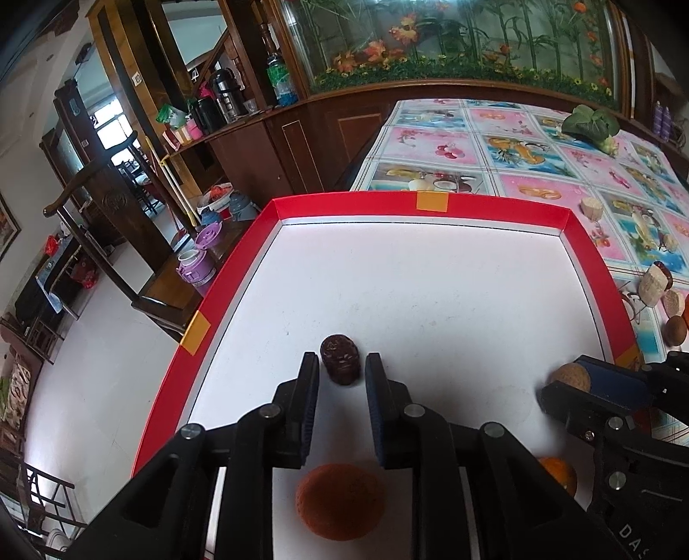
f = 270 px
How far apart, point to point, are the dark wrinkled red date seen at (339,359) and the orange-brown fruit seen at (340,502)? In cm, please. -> 6.5 centimetres
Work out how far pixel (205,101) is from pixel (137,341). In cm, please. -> 152.9 centimetres
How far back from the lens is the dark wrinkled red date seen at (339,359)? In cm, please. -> 12.1 centimetres
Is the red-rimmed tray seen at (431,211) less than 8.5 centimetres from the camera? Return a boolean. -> false
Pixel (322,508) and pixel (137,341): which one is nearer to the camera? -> pixel (322,508)
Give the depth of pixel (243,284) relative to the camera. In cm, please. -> 18.4 centimetres
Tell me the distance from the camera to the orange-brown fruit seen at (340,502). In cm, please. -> 7.2 centimetres
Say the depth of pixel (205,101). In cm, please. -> 106.4 centimetres
